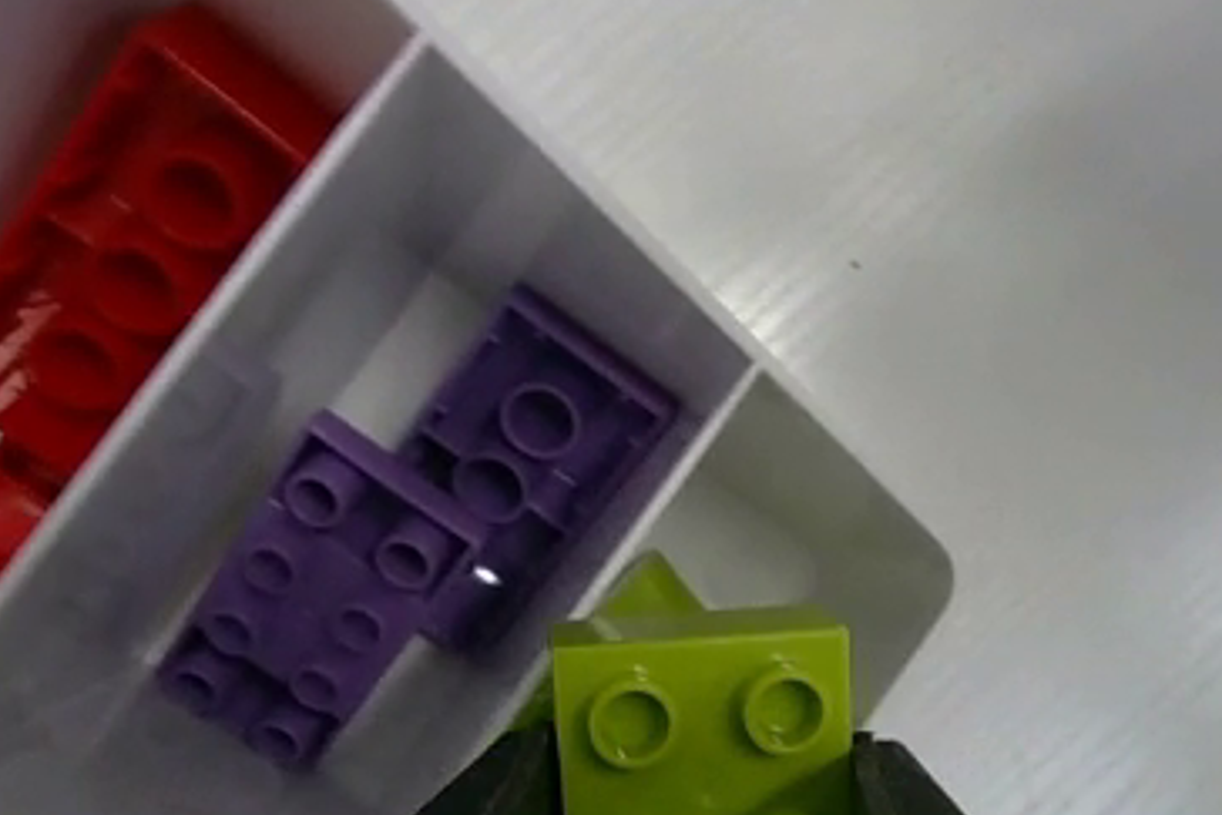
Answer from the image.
Input: In terms of the image's left and right, which way does the purple lego at (x=340, y=561) go to reach the lime brick at (x=699, y=722)?
Output: right
Input: width of the purple lego at (x=340, y=561) less than 2 inches?
Output: yes
Input: To end up at the purple lego at (x=340, y=561), does the lime brick at (x=699, y=722) have to move farther from the camera or closer to it?
Output: farther
